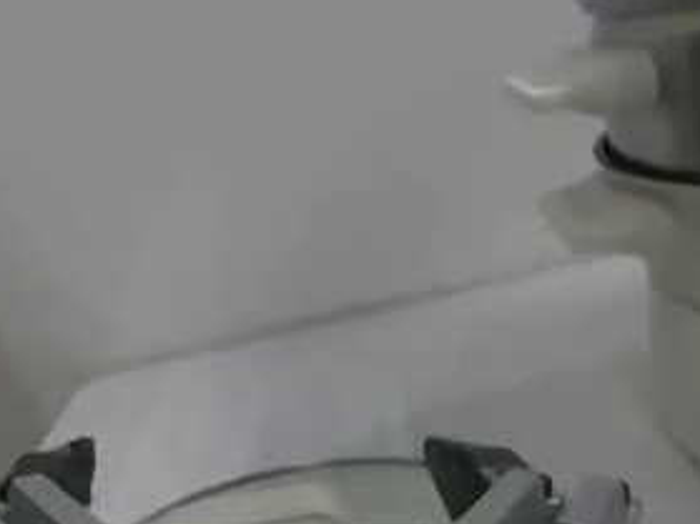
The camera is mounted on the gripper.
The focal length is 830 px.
Tell me how far into the scene the spot at (382, 154) sits, measured from the camera. (Unit: centimetres) Answer: 68.4 cm
The spot at (676, 442) — depth (centimetres)? Answer: 43.0 cm
From the camera, how far is the spot at (252, 56) (centimetres)? Answer: 65.8 cm
